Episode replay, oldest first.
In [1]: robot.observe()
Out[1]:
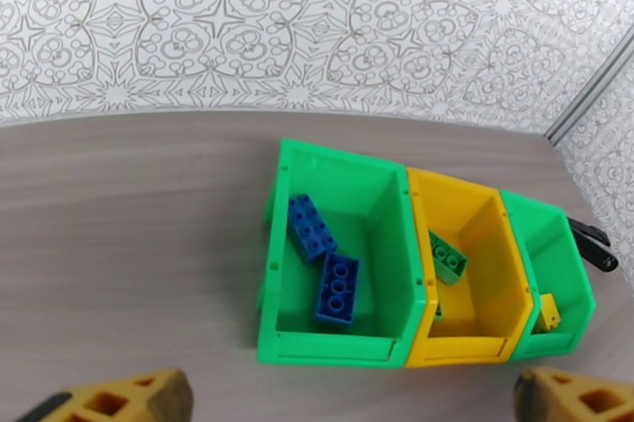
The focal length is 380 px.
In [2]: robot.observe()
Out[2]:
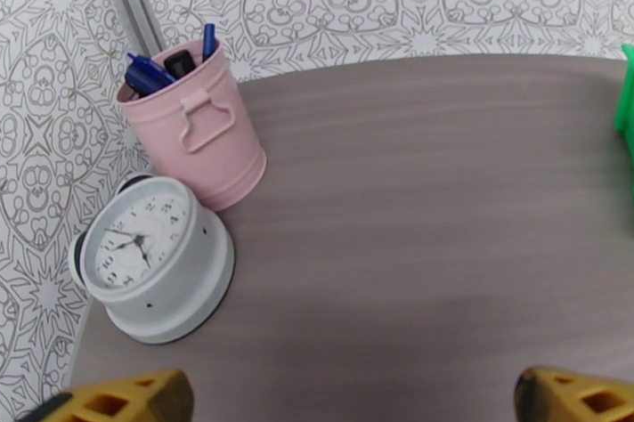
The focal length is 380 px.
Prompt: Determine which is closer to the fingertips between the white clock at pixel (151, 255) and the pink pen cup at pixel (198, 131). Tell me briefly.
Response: The white clock, it's closer.

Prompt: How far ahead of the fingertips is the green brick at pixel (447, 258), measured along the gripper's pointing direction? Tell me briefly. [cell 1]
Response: That'd be 25.9 centimetres.

